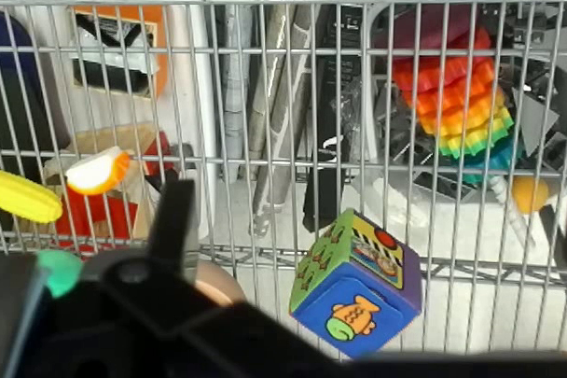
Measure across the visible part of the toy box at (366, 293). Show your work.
Physical size: about 9.7 cm
Endpoints: (308, 252), (408, 322)
Apparent size = sqrt((408 - 308)^2 + (322 - 252)^2) = 122 px
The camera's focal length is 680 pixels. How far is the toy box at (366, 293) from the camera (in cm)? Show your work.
Distance = focal length * physical size / apparent size = 680 * 9.7 / 122 = 54.1 cm
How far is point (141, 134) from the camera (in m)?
1.075
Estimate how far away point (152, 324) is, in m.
0.103
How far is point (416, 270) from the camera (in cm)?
56.1
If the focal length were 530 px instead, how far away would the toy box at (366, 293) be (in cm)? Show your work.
Distance = focal length * physical size / apparent size = 530 * 9.7 / 122 = 42.1 cm
